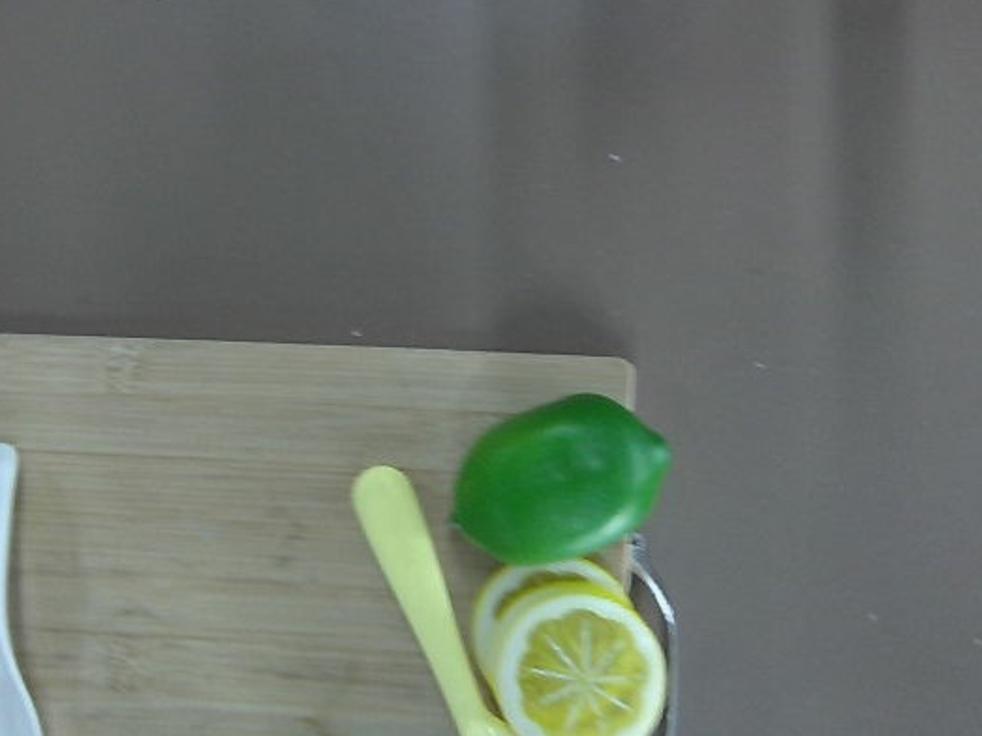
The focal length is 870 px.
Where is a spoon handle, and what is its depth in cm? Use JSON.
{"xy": [385, 500], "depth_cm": 30.6}
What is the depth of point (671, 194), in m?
0.319
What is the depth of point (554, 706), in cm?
29.7
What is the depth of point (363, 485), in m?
0.307
